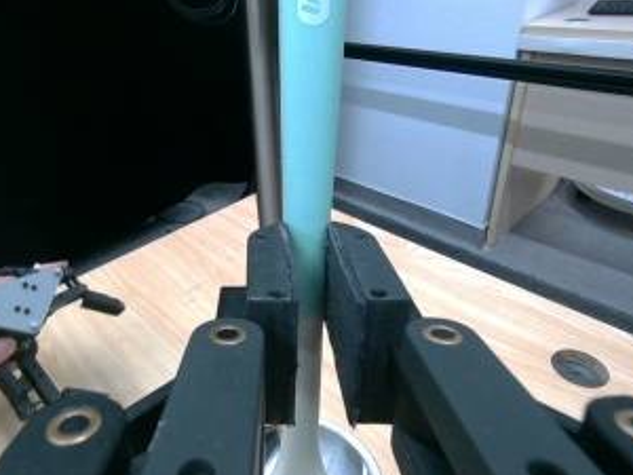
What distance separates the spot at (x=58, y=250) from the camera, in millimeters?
1292
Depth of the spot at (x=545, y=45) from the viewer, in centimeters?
128.1
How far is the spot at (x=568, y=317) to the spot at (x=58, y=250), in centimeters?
128.9
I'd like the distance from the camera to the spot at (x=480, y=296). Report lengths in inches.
22.9
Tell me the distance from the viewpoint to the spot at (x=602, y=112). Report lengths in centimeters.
131.4
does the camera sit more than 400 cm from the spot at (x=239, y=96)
No.
